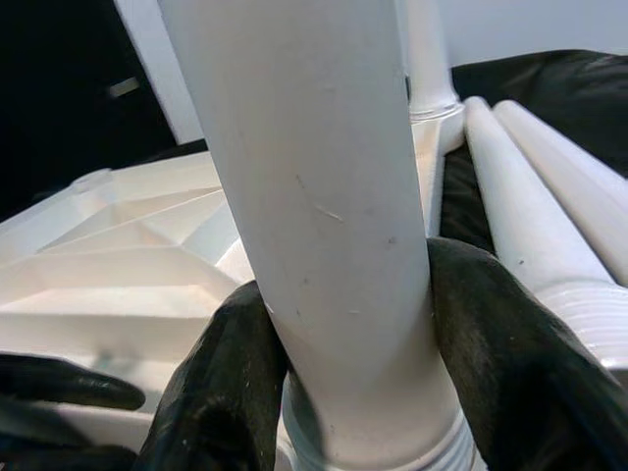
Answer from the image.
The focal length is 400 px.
depth of the spot at x=262, y=198
Measure in centimetres. A rough figure will do. 6
how far between the spot at x=392, y=96 and the spot at x=25, y=366
Measure in centimetres. A rough figure will do. 18
Hey, which is nearer the camera, the spot at x=306, y=293 or the spot at x=25, y=366? spot at x=306, y=293
Determine the distance from the spot at x=312, y=351 to the spot at x=192, y=372. Measure in centimetres. A rough figure will do. 2
How far into the scene is the spot at x=312, y=351, counting from the camera (centimetres)? A rough figure will do. 7
What's the camera's distance to the spot at x=392, y=96 (centimetres)? A rough figure will do. 6
What depth does the camera see the spot at x=403, y=319 at (centimetres)? A rough figure will do. 7
how far away is the spot at x=192, y=372 from the camera in this shot
Measure in centimetres. A rough figure will do. 6
